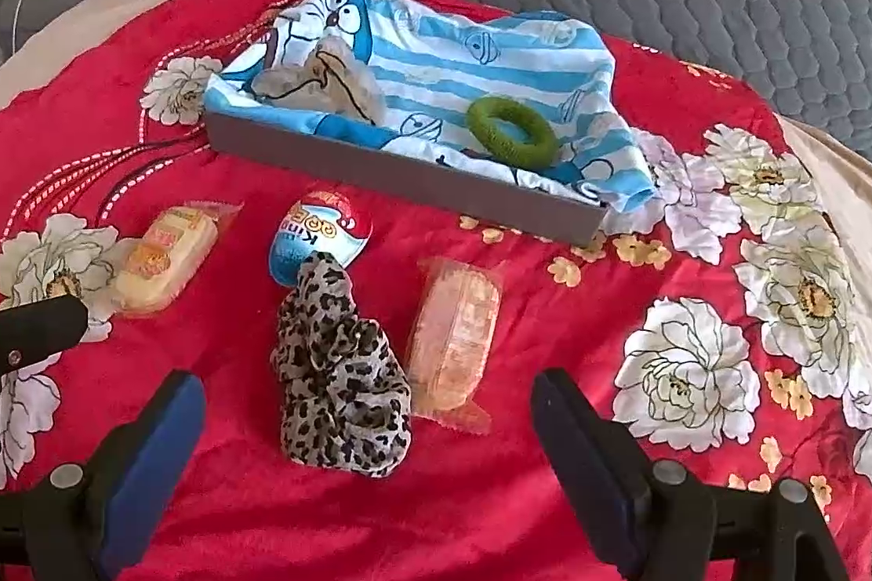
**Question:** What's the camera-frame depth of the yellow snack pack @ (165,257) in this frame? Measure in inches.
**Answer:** Close to 10.4 in.

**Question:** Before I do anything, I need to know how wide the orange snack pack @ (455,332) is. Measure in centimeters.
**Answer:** Close to 4.1 cm.

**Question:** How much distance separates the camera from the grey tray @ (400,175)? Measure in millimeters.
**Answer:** I'd estimate 319 mm.

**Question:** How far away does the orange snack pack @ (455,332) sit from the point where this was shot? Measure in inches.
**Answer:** Around 9.2 in.

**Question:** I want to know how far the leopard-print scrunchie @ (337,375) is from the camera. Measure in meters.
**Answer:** Its depth is about 0.201 m.

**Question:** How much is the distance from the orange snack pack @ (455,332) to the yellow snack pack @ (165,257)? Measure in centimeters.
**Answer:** Straight line: 17.0 cm.

